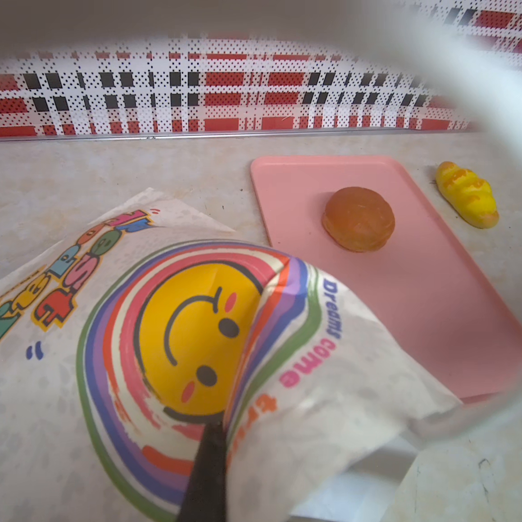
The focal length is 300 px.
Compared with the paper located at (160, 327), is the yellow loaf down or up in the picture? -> up
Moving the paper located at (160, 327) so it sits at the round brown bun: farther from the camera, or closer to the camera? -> farther
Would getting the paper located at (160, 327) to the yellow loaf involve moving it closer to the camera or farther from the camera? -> farther
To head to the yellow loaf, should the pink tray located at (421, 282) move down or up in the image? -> up
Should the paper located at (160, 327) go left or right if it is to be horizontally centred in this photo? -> right
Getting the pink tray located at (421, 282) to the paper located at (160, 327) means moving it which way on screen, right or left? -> left
